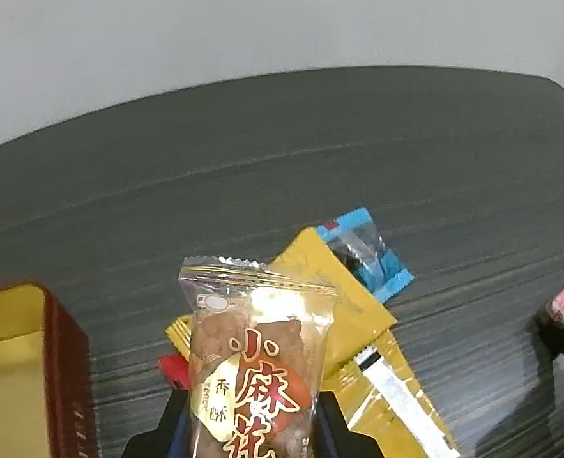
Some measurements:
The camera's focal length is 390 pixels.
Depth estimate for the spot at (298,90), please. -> 15.7 inches
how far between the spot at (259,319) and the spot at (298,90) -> 13.3 inches
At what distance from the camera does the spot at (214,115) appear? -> 14.2 inches
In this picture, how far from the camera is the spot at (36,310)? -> 7.3 inches
